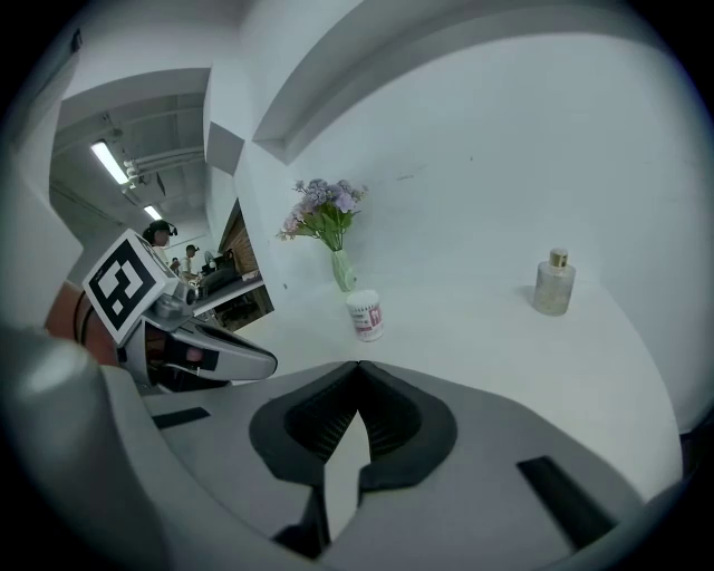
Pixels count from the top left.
How much farther off is pixel x=305, y=146 than pixel x=494, y=216? Answer in inches. 11.4
Is pixel x=253, y=331 at less than 8 inches from the camera? True or false? false
How much distance lies between pixel x=305, y=146 and pixel x=298, y=337, point to point? Answer in inches. 29.4
Could you check if pixel x=298, y=337 is closer to the camera than 8 inches? True or false? false
